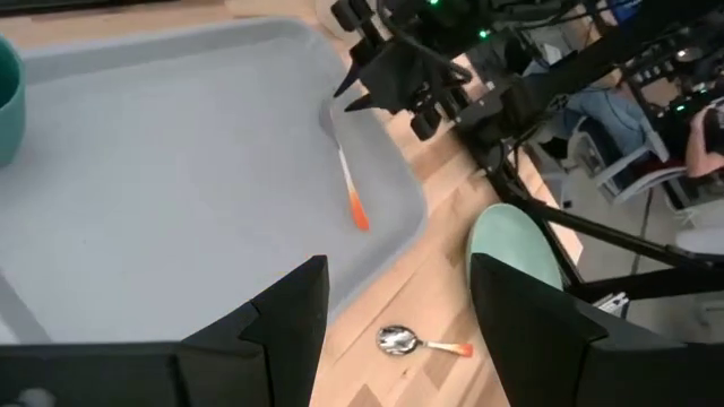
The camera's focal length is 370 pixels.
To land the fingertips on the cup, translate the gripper 9.7 in to the left, 1.1 in up and 5.9 in forward.
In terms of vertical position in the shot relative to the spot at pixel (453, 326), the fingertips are further up.
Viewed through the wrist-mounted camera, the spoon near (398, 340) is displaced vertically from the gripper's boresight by 10.1 in down.
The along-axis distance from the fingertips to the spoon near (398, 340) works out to 10.8 in.
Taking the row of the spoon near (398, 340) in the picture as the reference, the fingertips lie above it.
